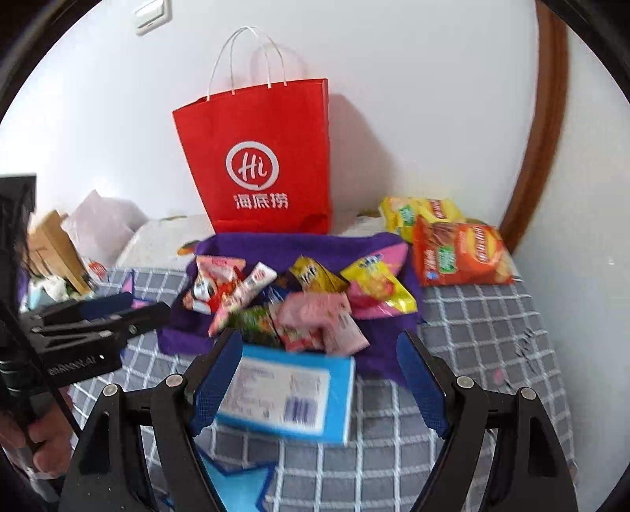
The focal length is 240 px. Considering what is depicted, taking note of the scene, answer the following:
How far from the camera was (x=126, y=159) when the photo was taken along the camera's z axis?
0.408 m

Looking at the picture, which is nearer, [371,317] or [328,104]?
[371,317]

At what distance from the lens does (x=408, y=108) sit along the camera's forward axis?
1.155 ft

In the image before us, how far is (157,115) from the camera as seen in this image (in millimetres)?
346

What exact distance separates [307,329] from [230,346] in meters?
0.201

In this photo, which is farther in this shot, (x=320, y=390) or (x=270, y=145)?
(x=270, y=145)

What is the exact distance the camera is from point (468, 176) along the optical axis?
17.29 inches

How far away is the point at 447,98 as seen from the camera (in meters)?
0.323

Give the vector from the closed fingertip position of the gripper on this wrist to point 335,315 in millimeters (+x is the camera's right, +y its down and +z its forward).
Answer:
(17, 19, 154)

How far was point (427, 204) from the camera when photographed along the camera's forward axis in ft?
1.358

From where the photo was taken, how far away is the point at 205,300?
0.311 meters

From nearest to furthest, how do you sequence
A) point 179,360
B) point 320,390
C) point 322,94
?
point 320,390, point 322,94, point 179,360

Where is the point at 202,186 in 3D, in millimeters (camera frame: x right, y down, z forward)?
(-200, -139, 362)

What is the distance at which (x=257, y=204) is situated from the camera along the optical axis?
1.271 feet

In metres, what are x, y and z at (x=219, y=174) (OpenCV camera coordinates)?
(-0.161, -0.149, 0.344)

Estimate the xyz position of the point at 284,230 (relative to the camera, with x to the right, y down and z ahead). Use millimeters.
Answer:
(-63, -67, 423)

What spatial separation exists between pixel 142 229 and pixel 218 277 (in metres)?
0.392

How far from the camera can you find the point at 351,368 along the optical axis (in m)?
0.223

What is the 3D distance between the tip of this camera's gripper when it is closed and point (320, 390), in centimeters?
11.3

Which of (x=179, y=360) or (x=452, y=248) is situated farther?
(x=452, y=248)

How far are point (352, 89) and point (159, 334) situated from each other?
50.1 centimetres

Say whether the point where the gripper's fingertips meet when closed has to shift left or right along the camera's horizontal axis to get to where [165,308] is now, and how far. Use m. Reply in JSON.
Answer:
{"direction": "left", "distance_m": 0.110}

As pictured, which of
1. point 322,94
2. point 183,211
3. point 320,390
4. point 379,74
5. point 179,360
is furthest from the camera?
point 183,211

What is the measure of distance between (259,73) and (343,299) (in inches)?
15.90

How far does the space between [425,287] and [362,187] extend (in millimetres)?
249

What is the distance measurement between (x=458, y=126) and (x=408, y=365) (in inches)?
18.83

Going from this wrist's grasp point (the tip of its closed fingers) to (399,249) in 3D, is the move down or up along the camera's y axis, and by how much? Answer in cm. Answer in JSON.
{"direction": "up", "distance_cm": 6.2}
